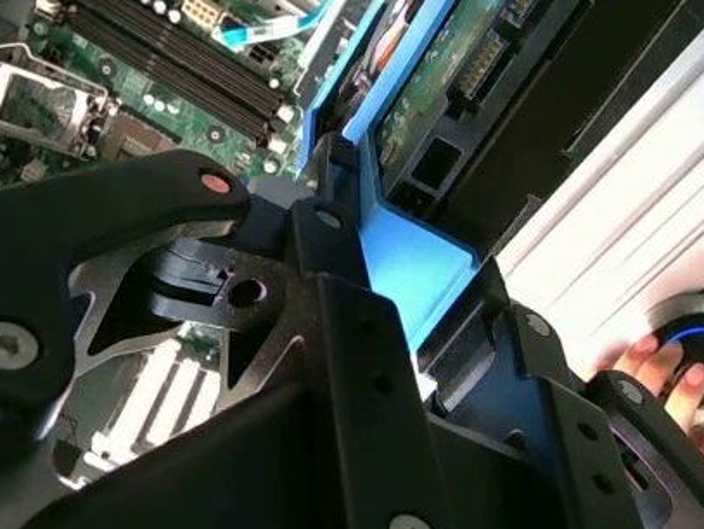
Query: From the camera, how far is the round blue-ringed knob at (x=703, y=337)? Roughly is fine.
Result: The round blue-ringed knob at (x=703, y=337) sits about 45 centimeters away.
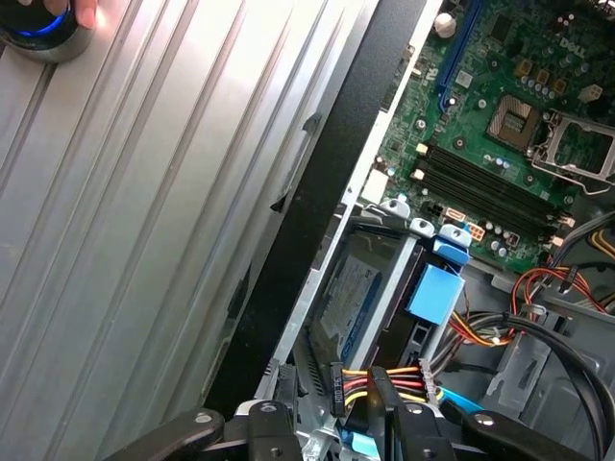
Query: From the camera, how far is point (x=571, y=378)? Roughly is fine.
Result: Point (x=571, y=378) sits about 27 centimeters away.
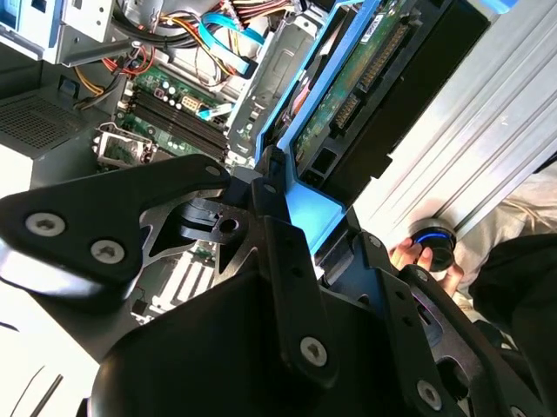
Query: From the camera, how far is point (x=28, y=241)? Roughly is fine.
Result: Point (x=28, y=241) sits about 6 centimeters away.
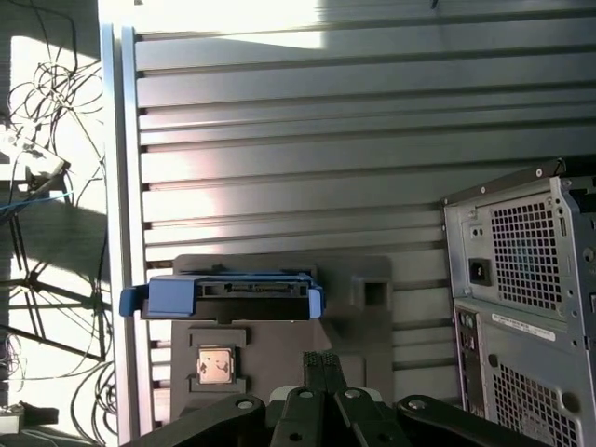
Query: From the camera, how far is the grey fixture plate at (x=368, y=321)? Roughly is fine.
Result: The grey fixture plate at (x=368, y=321) sits about 37 centimeters away.
